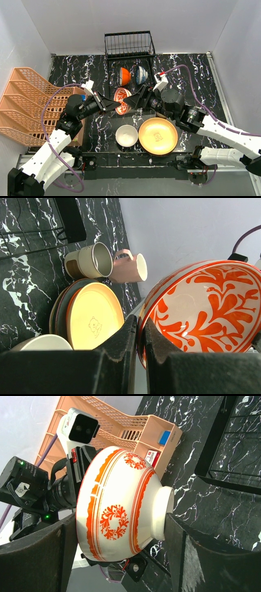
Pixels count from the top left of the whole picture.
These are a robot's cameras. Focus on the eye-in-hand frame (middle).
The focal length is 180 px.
How much distance separates the camera from the pink mug near (130, 267)? Report lengths in meters.
=> 0.508m
What would the steel cup near (89, 261) measure tip to tip? Report lengths in meters.
=> 0.108m
how wide the steel cup near (89, 261) is? Report lengths in meters.
=> 0.067m
What's the range from the camera to the steel cup near (89, 261)? Report lengths in meters.
=> 0.362m
